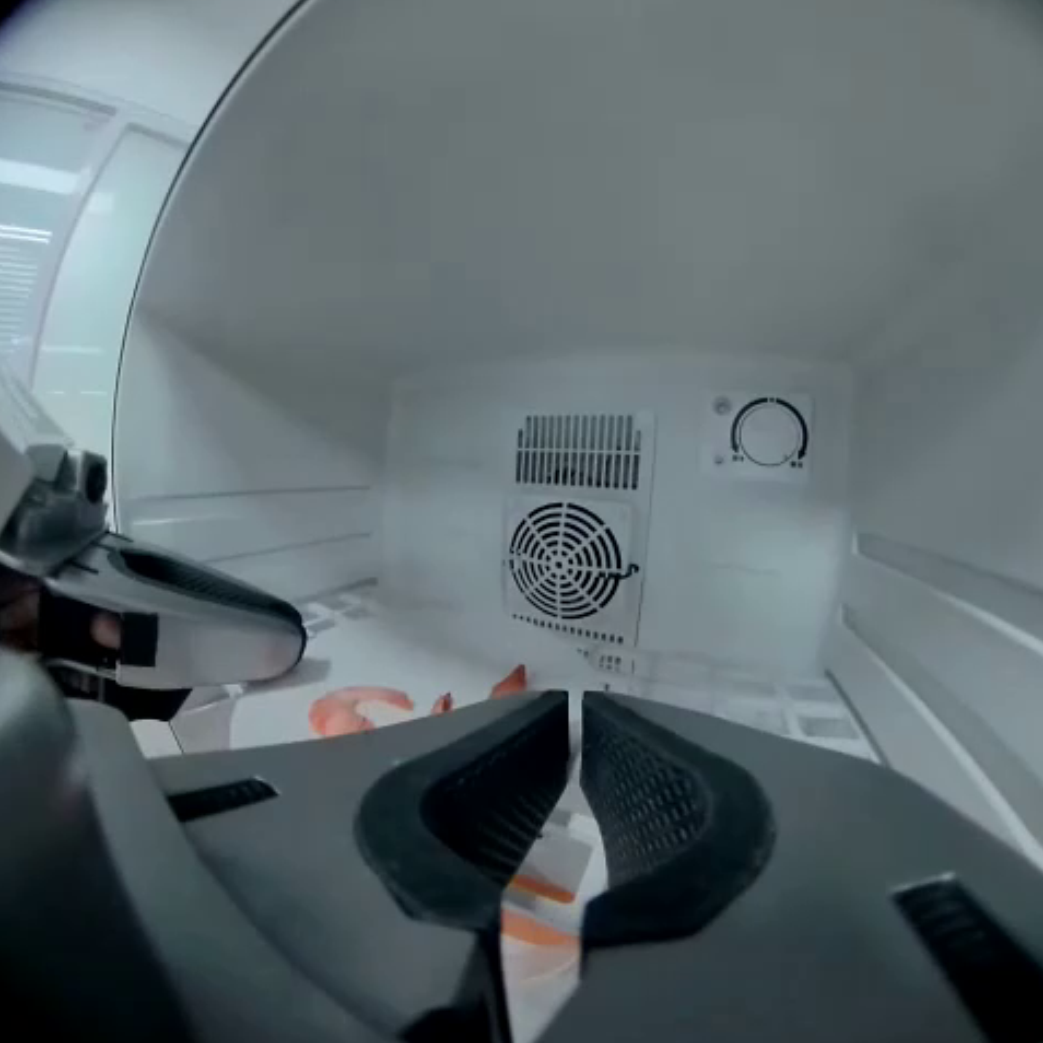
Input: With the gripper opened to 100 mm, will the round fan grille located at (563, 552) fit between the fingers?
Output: yes
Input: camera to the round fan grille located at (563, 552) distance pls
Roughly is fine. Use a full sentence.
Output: The round fan grille located at (563, 552) appears at a camera distance of 22 cm.
